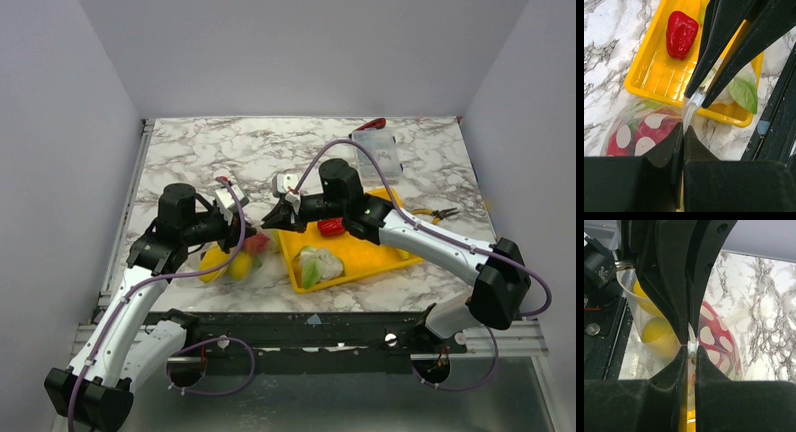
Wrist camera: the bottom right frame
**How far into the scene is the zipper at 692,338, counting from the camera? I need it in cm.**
roughly 15.7cm

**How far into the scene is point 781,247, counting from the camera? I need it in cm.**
roughly 58.1cm

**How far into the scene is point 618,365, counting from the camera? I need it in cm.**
roughly 38.0cm

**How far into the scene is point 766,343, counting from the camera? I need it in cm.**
roughly 42.3cm

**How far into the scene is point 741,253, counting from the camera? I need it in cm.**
roughly 56.9cm

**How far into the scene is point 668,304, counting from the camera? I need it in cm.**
roughly 16.0cm

